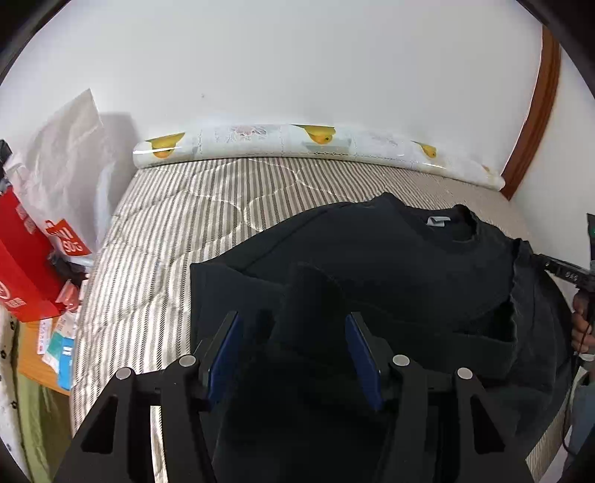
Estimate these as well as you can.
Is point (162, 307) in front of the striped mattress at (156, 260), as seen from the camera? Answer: yep
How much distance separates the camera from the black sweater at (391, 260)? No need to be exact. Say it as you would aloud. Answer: eight inches
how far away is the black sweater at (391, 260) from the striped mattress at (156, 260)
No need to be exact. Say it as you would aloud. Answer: nine inches
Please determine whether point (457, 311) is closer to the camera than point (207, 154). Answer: yep
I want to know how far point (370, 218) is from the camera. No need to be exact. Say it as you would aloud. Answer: nine inches
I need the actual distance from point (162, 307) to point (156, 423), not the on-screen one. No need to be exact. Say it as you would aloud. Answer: four inches
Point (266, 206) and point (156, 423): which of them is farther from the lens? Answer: point (266, 206)
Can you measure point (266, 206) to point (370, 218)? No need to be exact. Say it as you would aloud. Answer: five inches
